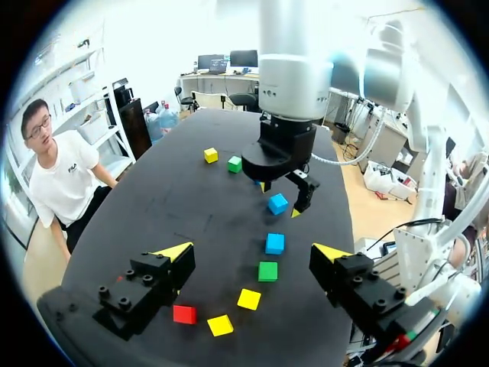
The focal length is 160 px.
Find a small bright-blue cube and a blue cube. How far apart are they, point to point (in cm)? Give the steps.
Small bright-blue cube: pixel (277, 204), depth ≈ 33.4 cm
Blue cube: pixel (276, 240), depth ≈ 27.9 cm
Gap across the image ≈ 6.1 cm
Depth gap = 33.4 − 27.9 = 5.5 cm
Distance = √(gap across the image² + depth gap²) = √(6.1² + 5.5²) = 8.2 cm
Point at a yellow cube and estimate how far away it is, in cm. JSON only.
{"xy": [248, 300], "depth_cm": 20.4}
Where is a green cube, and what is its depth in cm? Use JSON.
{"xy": [267, 269], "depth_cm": 24.1}
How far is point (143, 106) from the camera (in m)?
1.72
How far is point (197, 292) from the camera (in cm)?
22.6
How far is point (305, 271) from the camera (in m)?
0.27
